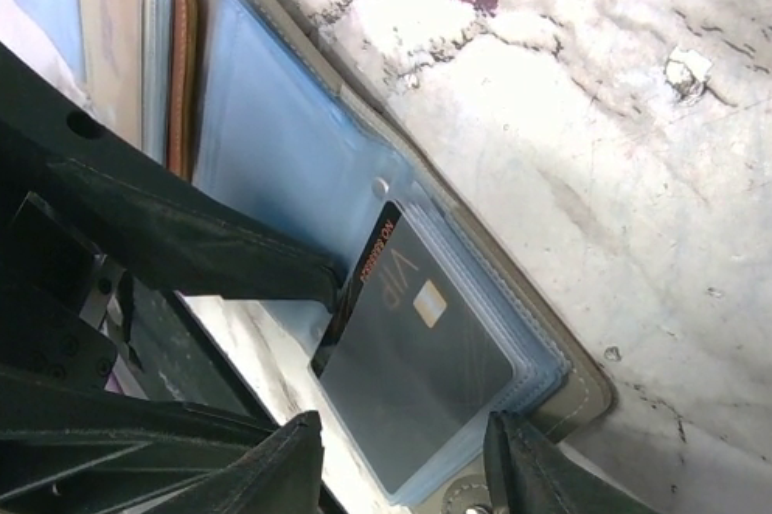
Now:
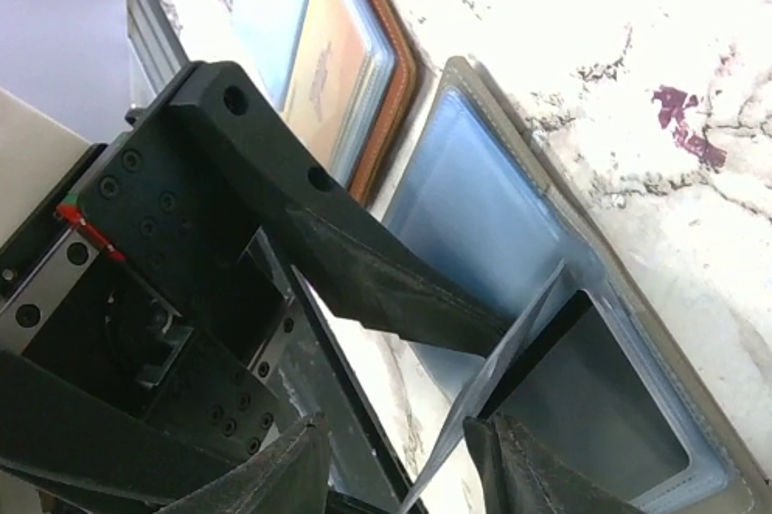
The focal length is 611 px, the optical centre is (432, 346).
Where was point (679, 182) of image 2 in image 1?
[461, 39]
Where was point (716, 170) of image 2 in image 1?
[492, 13]
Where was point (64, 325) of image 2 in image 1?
out of view
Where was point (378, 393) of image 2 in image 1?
[251, 370]
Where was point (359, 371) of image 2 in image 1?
[230, 352]
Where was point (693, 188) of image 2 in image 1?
[475, 42]
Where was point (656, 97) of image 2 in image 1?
out of view
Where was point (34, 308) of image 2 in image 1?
out of view
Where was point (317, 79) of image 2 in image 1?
[106, 32]
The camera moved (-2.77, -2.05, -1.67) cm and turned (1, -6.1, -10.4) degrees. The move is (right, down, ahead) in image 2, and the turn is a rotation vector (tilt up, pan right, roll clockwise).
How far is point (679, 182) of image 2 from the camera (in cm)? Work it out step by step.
Match in image 1: (461, 39)
Lens distortion: small
Corrected for the turn = (461, 39) rotated by (-1, 6.1, 10.4) degrees = (581, 64)
Disparity in y = 64 − 182 = -118 px
Pixels from centre = 64 − 346 = -282 px
Depth = (focal length × move down − pixels from centre × move ahead) ÷ disparity = (611 × (-2.05) − (-282) × (-1.67)) ÷ (-118) = (-1252.55 − 470.94) ÷ (-118) = -1723.49 ÷ (-118) = 14.6 cm
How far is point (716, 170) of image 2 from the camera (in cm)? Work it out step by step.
Match in image 1: (492, 13)
Lens distortion: small
Corrected for the turn = (492, 13) rotated by (-1, 6.1, 10.4) degrees = (617, 42)
Disparity in y = 42 − 170 = -128 px
Pixels from centre = 42 − 346 = -304 px
Depth = (focal length × move down − pixels from centre × move ahead) ÷ disparity = (611 × (-2.05) − (-304) × (-1.67)) ÷ (-128) = (-1252.55 − 507.68) ÷ (-128) = -1760.23 ÷ (-128) = 13.8 cm
